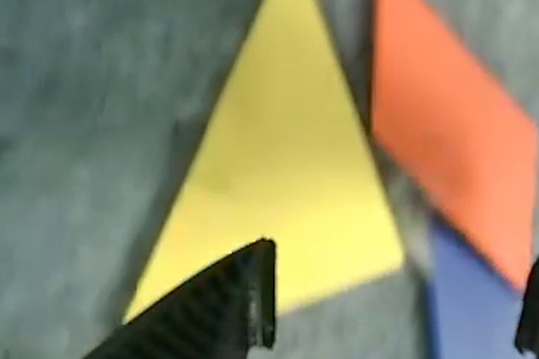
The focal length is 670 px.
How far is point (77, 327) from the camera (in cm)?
15.1
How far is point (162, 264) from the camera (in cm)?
14.8
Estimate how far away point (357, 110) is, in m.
0.15
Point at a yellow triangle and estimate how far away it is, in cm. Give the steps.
Position in the image: (284, 172)
Endpoints: (207, 129), (388, 208)
Span in the image = √((388 - 207)² + (208 - 129)²) = 197 px
Actual span ≈ 4.4 cm
Distance = focal length × actual span / span in the image = 670 × 4.4 / 197 = 15.0 cm
